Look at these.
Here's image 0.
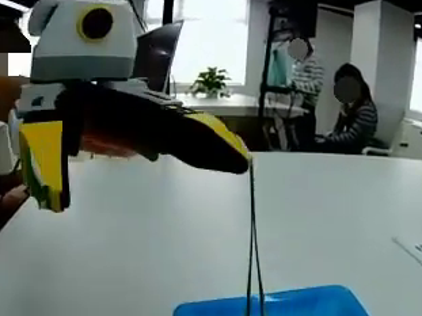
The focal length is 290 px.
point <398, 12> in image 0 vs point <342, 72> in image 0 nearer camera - Point <342, 72> in image 0
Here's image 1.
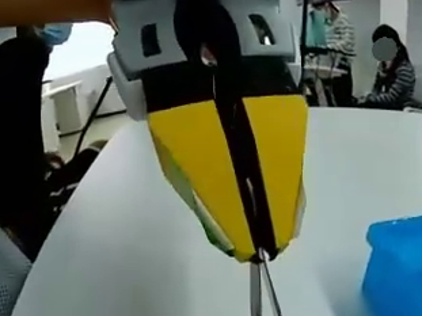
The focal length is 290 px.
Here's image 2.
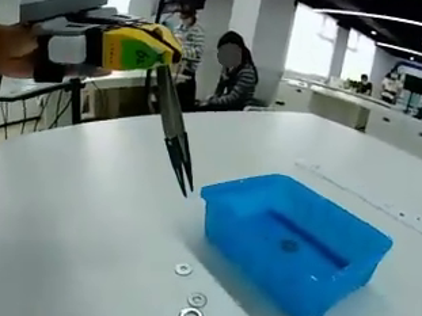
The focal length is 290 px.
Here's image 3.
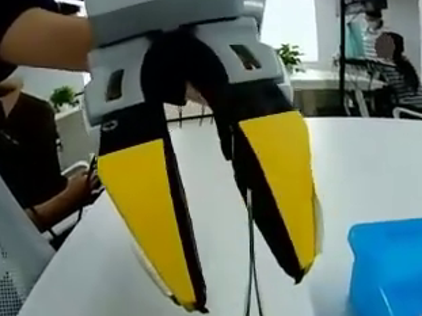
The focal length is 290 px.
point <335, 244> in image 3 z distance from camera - 0.7 ft
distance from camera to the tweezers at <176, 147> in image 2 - 0.6 ft
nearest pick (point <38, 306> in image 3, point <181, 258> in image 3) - Point <181, 258> in image 3
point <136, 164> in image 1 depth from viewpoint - 1.4 ft
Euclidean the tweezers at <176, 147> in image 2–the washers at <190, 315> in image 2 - 0.4 ft
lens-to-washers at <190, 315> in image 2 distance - 0.6 ft
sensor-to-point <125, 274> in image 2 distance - 0.8 ft
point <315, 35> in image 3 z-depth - 13.0 ft
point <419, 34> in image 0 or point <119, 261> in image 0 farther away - Point <419, 34> in image 0
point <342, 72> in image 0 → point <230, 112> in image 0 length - 2.9 ft
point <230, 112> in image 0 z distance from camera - 7.1 ft
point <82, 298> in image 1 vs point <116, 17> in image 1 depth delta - 0.2 ft
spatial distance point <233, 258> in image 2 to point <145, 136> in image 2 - 1.4 ft
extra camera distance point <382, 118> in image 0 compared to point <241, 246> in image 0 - 5.4 ft
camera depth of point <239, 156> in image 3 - 0.3 ft
